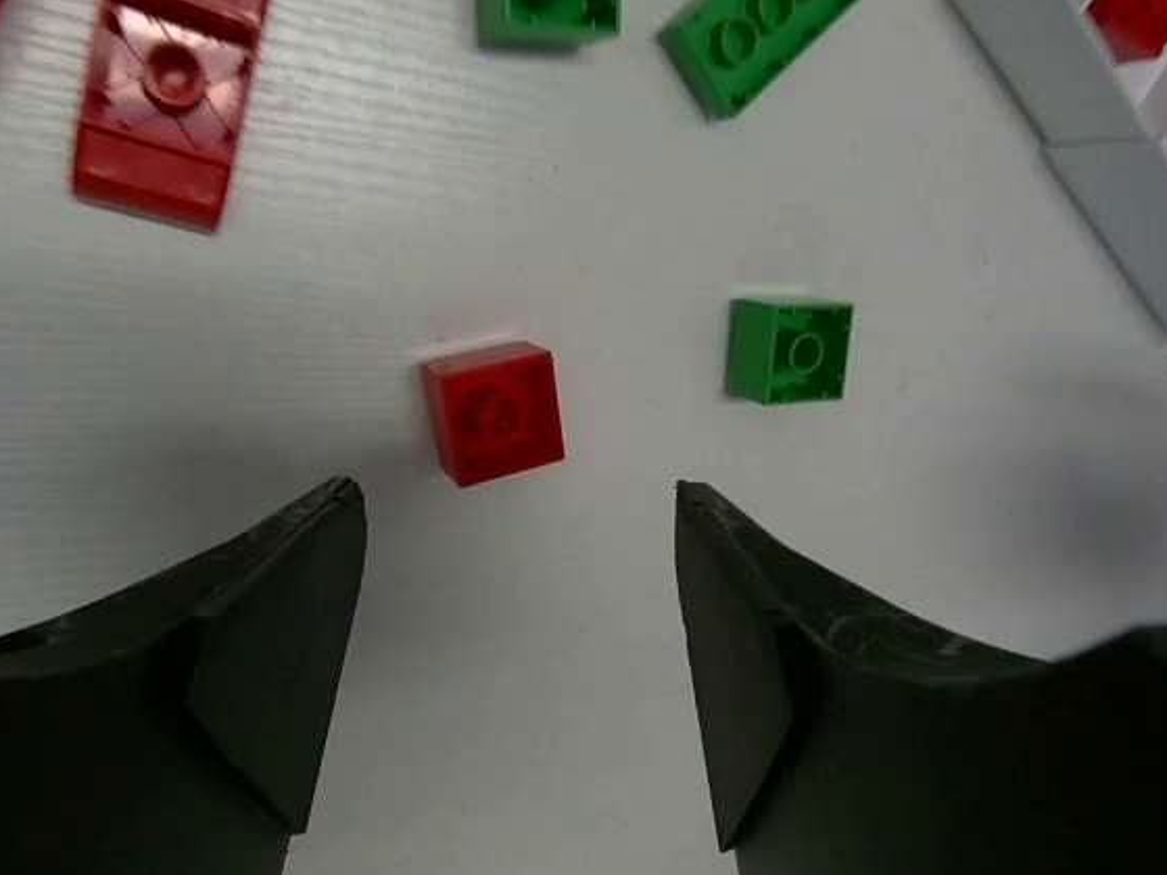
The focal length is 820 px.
Operator: Filling the blank in 'the small green brick near <792, 345> is to the ___ of the red cube near <493, 408>', which word makes it true, right or left?
Robot: right
Operator: Suppose the small green brick near <792, 345> gets bumped rightward in the photo. Does that move it toward the centre?
Robot: no
